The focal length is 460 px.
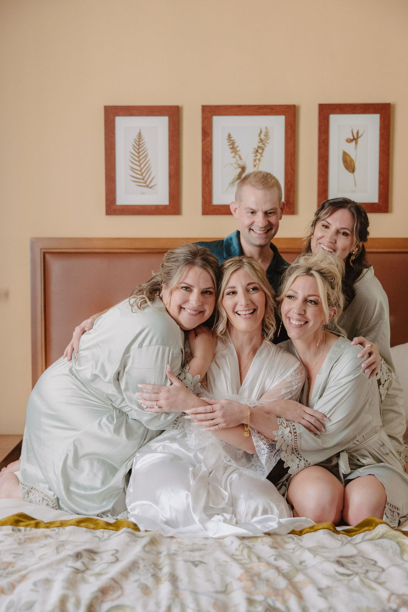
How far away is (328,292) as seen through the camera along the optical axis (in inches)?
70.3

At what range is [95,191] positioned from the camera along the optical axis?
2.78 m

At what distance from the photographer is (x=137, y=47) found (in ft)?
8.86

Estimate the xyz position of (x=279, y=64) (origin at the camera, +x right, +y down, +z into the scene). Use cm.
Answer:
(44, -141, 271)

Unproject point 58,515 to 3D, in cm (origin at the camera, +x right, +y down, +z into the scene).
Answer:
(-50, 72, 159)

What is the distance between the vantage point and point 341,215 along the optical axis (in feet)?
6.85

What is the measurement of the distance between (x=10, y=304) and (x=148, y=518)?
1.80 m

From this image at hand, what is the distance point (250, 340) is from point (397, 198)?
5.11 feet

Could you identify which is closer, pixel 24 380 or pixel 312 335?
pixel 312 335

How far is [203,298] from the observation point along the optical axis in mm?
1763

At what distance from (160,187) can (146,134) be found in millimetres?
314

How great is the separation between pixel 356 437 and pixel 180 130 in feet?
6.41

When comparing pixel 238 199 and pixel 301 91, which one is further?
pixel 301 91

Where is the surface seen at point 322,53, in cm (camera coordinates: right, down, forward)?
(69, -147, 271)

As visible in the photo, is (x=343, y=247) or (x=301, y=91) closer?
(x=343, y=247)

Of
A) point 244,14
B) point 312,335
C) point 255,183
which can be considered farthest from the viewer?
point 244,14

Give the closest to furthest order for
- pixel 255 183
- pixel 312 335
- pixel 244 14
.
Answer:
1. pixel 312 335
2. pixel 255 183
3. pixel 244 14

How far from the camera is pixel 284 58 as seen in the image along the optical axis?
8.88 ft

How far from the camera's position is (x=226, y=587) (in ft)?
3.73

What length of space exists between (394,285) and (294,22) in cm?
163

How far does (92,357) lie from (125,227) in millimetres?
1242

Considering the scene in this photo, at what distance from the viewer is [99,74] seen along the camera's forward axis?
2721mm

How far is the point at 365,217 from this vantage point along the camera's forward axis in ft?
6.91
